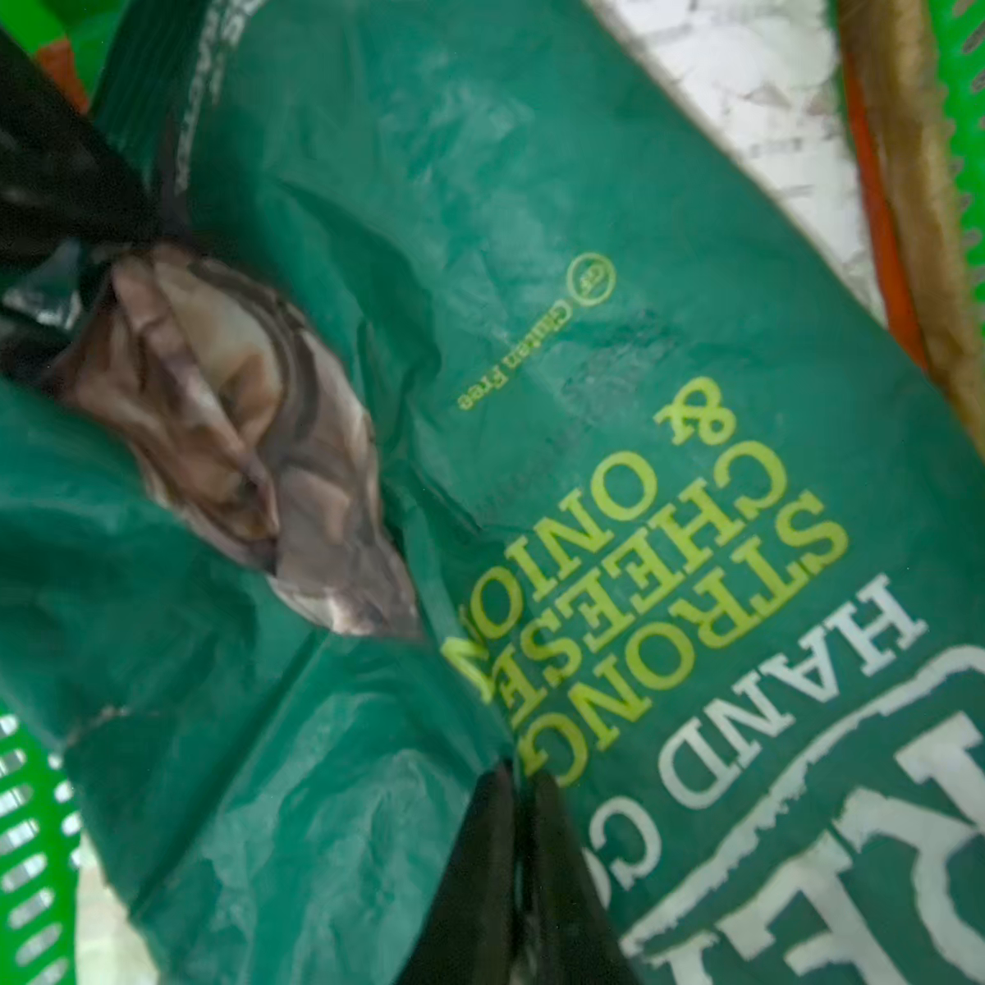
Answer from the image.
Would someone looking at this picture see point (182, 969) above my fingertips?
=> No.
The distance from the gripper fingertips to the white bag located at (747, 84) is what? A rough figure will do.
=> 14 centimetres away.
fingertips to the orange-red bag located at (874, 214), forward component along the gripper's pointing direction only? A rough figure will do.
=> About 7 centimetres along the axis.
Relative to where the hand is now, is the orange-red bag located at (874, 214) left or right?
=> Confirmed: right.
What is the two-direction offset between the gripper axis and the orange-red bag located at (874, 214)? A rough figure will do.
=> Move the gripper 8 centimetres right and 8 centimetres up.
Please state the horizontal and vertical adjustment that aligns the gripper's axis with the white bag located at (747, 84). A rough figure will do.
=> To center the white bag located at (747, 84) on the tool axis, the gripper moves 5 centimetres right and 11 centimetres up.
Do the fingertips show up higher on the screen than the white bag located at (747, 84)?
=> No.
